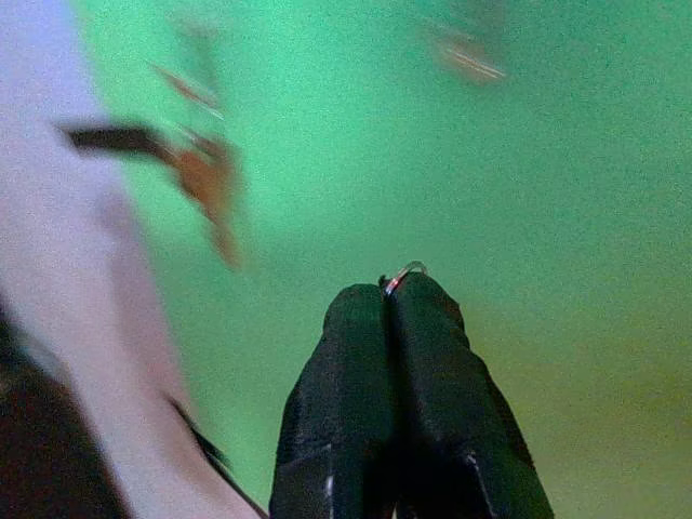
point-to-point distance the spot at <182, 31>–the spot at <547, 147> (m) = 0.131
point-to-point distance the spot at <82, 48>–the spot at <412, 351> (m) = 0.216
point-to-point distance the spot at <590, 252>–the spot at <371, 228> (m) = 0.059
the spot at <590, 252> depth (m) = 0.096
